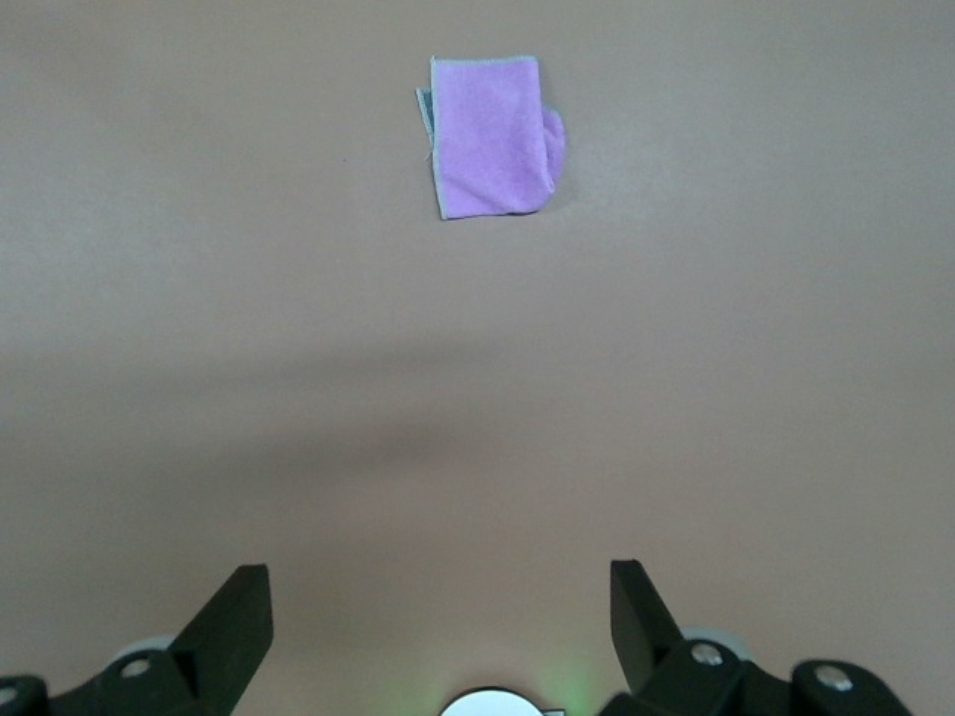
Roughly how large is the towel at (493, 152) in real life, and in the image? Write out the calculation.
Actual size ≈ 15.0 cm
Edges: (486, 60), (498, 213)
Size in pixels = √((498 − 486)² + (213 − 60)²) = 153 px
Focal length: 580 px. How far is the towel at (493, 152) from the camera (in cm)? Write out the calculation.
Distance from the camera = focal length × actual size ÷ size in pixels = 580 × 15.0 ÷ 153 = 56.9 cm
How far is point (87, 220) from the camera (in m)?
0.609
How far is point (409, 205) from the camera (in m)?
0.598
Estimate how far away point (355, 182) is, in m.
0.596
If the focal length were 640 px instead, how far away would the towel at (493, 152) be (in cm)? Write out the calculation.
Distance from the camera = focal length × actual size ÷ size in pixels = 640 × 15.0 ÷ 153 = 62.7 cm
